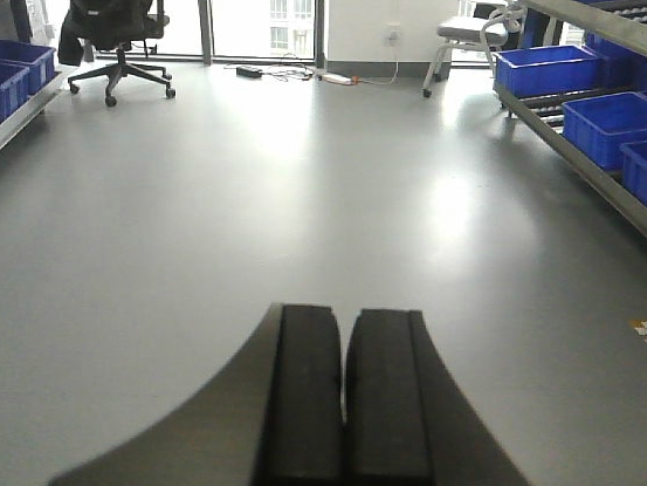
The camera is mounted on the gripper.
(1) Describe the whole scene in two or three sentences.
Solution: A wide, shiny grey floor stretches across a bright room, with the dark jaws of a gripper at the bottom of the view. Blue bins sit on racks along the left and right sides. At the back there are a dark office chair, a lighter chair, some cables on the floor and large windows.
(2) Pick the nearer of point (x=536, y=251) and point (x=631, y=75).
Solution: point (x=536, y=251)
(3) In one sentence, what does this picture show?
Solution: It shows a mostly empty stretch of smooth grey floor in an indoor room, seen past a dark gripper, with blue bins on racks at the sides and chairs near the windows.
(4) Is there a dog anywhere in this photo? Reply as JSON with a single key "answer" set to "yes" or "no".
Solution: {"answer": "no"}
